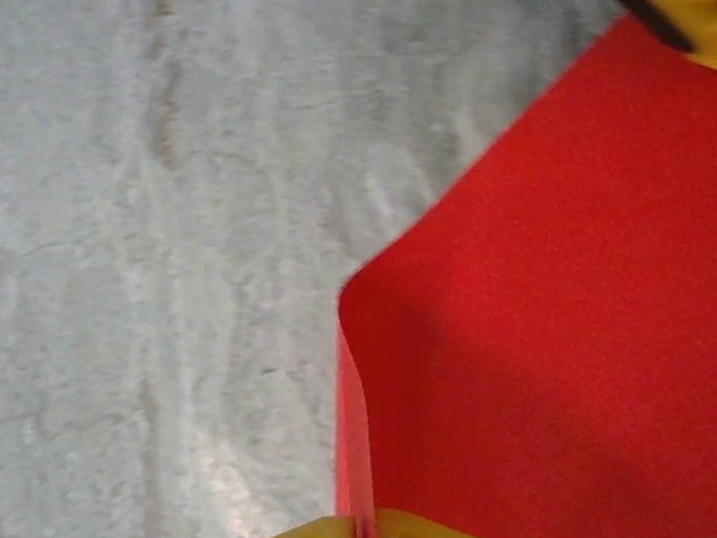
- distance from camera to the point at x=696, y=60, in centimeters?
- 12.5 cm
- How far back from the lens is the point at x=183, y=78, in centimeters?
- 18.5 cm
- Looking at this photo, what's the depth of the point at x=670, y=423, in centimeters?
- 10.8 cm
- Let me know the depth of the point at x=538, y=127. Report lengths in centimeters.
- 13.8 cm
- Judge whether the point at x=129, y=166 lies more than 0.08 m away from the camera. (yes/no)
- yes
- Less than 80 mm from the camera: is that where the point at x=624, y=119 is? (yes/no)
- no
